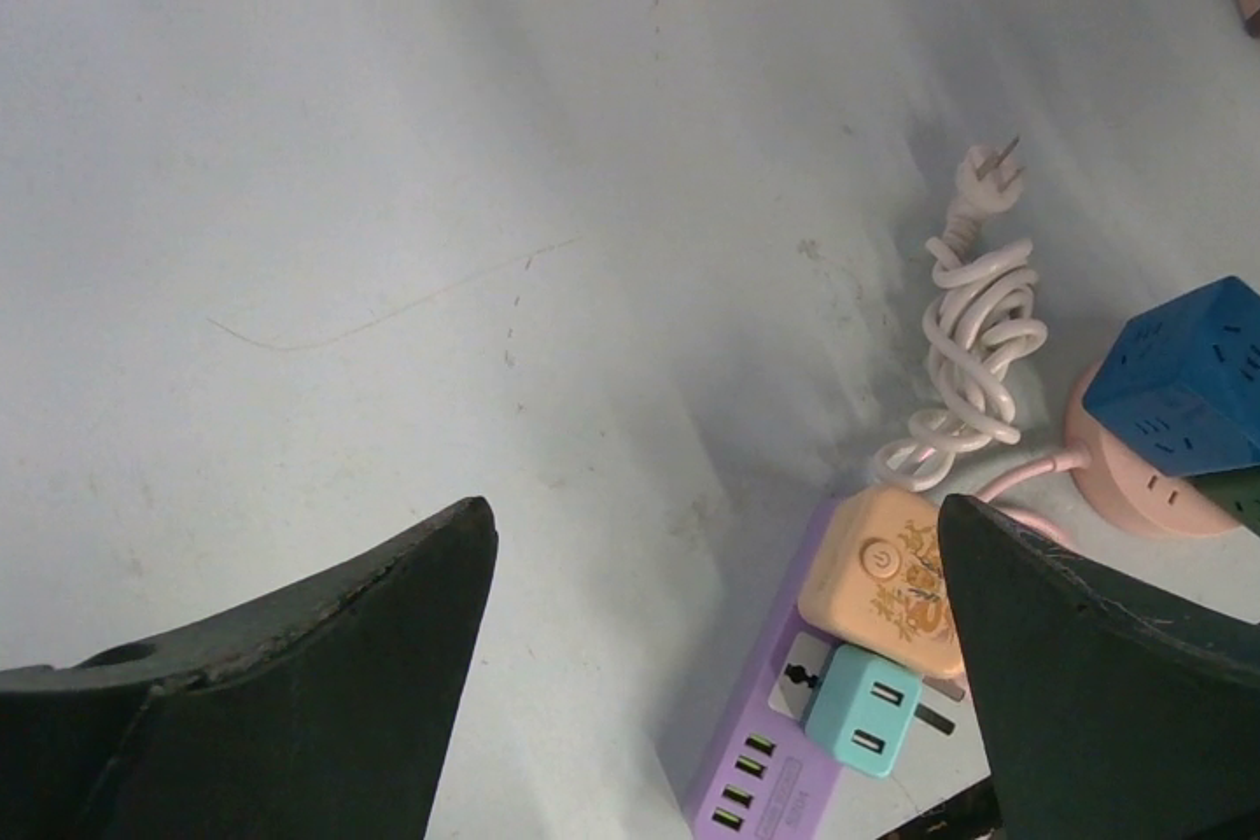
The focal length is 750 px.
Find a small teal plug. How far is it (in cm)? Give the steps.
Position in the image: (860, 716)
Endpoints: (840, 761), (884, 660)
Apparent span = sqrt((884 - 840)^2 + (761 - 660)^2) = 110 px
Real span ≈ 3.9 cm
Depth = focal length * real span / apparent span = 750 * 3.9 / 110 = 26.6 cm
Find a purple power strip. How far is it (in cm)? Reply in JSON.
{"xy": [762, 788], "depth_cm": 30.5}
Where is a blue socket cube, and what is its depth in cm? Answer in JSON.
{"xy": [1204, 389], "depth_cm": 29.7}
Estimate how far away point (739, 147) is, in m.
0.383
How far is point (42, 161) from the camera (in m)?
0.326
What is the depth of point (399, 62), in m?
0.360
